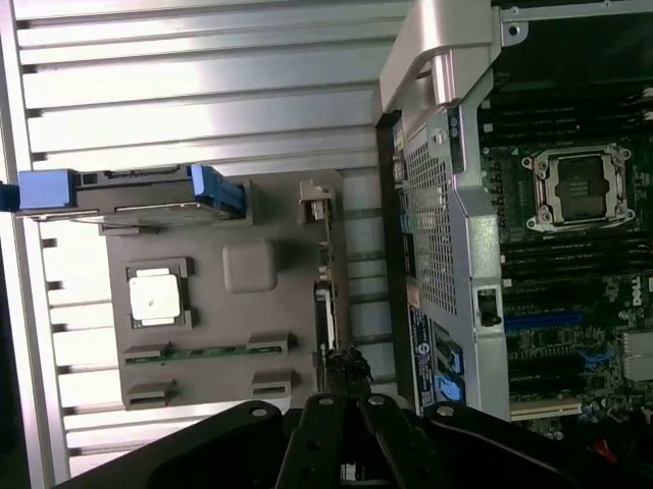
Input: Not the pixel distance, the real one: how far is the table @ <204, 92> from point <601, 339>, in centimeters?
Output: 44
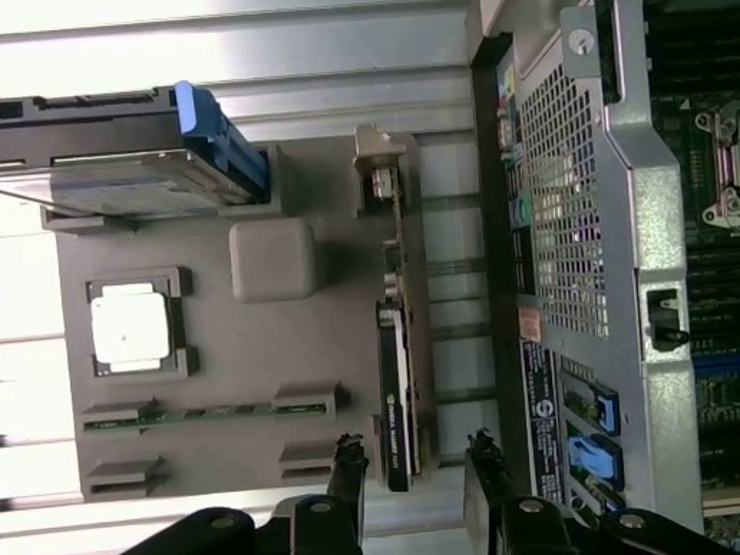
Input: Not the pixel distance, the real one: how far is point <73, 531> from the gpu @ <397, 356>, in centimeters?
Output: 25
